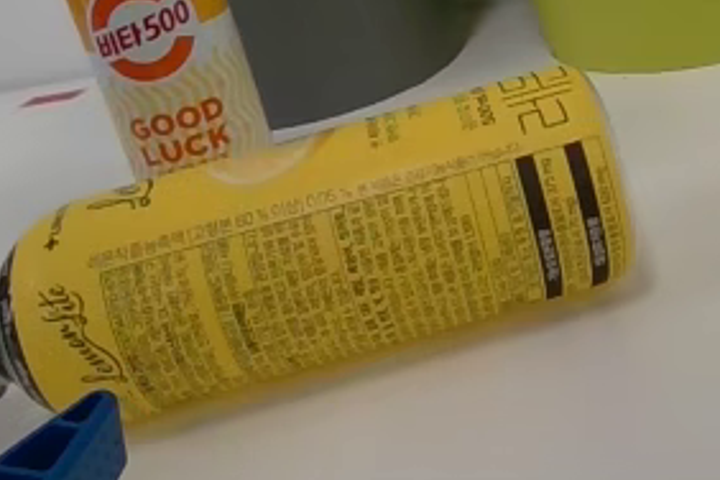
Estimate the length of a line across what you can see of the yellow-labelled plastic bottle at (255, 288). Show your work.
Physical size ≈ 6.5 cm
Edges: (220, 162), (283, 388)
Apparent size = sqrt((283 - 220)^2 + (388 - 162)^2) = 235 px
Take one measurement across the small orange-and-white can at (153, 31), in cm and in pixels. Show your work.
Physical size ≈ 5.1 cm
Edges: (87, 55), (229, 6)
Apparent size = sqrt((229 - 87)^2 + (55 - 6)^2) = 150 px
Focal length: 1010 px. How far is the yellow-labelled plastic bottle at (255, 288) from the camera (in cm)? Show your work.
Depth = focal length * physical size / apparent size = 1010 * 6.5 / 235 = 27.9 cm
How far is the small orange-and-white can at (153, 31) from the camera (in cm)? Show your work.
Depth = focal length * physical size / apparent size = 1010 * 5.1 / 150 = 34.3 cm
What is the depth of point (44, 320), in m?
0.252
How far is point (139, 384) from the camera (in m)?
0.258
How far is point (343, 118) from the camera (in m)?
0.499
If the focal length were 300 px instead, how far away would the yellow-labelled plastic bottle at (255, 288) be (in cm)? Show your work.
Depth = focal length * physical size / apparent size = 300 * 6.5 / 235 = 8.3 cm
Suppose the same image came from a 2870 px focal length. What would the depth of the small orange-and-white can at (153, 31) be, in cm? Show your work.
Depth = focal length * physical size / apparent size = 2870 * 5.1 / 150 = 97.6 cm
